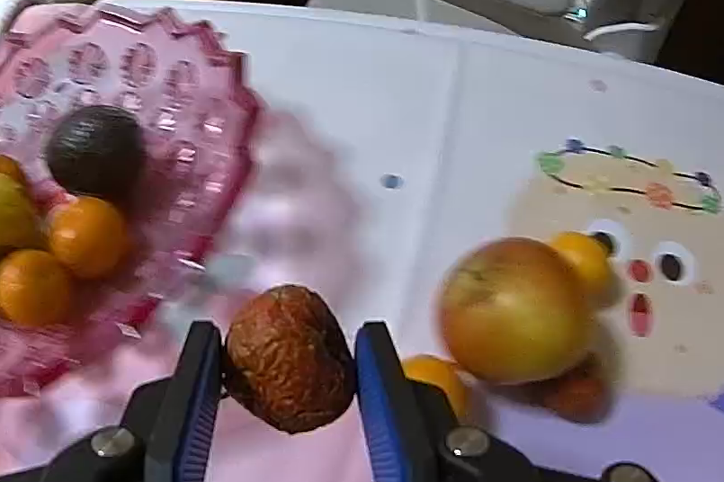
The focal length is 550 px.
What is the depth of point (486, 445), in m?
0.077
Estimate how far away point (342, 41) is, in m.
0.399
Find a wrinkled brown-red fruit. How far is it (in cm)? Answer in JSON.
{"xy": [290, 357], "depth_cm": 10.9}
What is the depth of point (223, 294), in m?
0.279
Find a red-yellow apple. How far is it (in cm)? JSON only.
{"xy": [513, 308], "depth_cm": 19.0}
